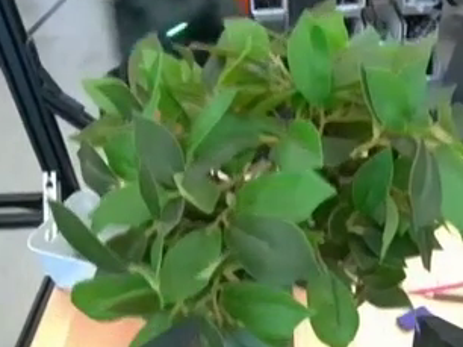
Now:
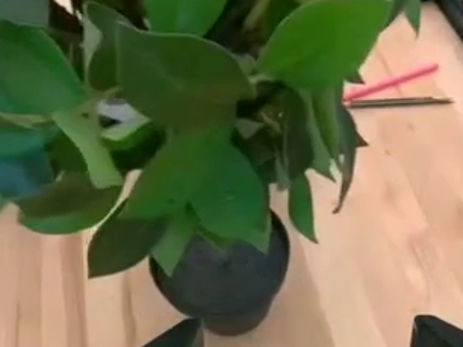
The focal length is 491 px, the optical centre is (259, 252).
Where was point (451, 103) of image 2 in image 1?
out of view
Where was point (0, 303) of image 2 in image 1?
out of view
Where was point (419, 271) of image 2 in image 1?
out of view
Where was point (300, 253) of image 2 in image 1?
out of view
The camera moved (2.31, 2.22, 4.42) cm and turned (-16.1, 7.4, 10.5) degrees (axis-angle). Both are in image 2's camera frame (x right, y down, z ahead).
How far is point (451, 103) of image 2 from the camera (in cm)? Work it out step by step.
In image 1: out of view, so can't triangulate
Depth by eye ≈ 61.6 cm
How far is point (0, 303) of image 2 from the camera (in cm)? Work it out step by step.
In image 1: out of view, so can't triangulate
Depth by eye ≈ 51.1 cm
